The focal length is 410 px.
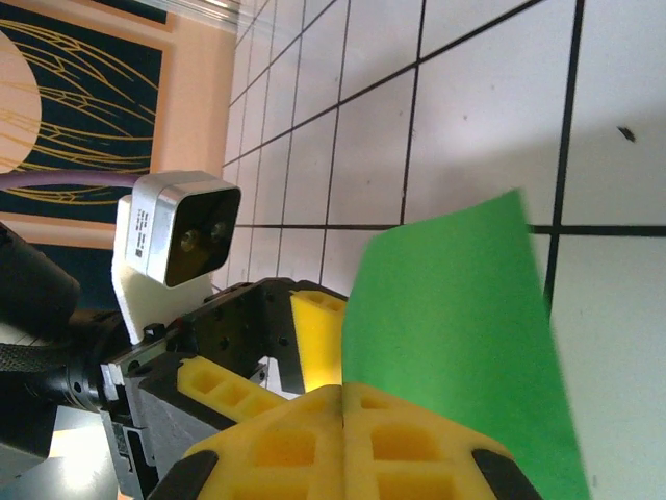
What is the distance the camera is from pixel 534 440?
0.151 m

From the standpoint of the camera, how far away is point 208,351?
18.7 cm

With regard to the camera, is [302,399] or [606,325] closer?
[302,399]

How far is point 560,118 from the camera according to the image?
163mm

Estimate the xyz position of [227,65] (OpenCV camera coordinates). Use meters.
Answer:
(-0.193, -0.346, 0.748)

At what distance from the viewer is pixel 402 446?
0.236 ft

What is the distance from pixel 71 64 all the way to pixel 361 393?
777 mm

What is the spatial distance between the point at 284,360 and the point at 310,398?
0.481 ft

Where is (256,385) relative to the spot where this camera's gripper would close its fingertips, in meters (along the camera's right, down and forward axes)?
(-0.028, 0.011, 0.049)

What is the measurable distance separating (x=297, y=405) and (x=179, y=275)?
10.9 centimetres

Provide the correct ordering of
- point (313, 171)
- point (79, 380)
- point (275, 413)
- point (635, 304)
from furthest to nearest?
1. point (313, 171)
2. point (79, 380)
3. point (635, 304)
4. point (275, 413)

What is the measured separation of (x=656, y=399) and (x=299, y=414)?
0.120 metres

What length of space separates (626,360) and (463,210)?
0.296 ft

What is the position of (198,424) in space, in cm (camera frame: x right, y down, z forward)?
(-4.1, 5.2, 12.5)

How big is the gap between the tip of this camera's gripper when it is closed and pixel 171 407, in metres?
0.065

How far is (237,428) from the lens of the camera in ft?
0.233

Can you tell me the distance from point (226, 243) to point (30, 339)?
9.9 cm

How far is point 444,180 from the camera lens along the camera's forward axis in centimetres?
21.9

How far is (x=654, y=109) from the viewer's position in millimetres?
134

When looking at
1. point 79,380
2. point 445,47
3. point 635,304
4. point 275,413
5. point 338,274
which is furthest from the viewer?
point 338,274

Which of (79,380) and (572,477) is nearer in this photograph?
(572,477)

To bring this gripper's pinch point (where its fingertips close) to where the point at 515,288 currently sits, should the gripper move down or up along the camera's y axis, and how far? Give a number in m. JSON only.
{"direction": "up", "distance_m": 0.021}

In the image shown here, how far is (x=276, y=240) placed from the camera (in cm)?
43.6

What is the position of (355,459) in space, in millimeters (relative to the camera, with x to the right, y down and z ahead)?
(3, 31, 61)

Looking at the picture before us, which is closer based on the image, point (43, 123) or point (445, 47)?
point (445, 47)

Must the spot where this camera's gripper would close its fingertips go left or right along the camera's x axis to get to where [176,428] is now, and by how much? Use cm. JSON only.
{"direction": "left", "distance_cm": 5.2}

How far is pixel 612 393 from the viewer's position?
0.138 m
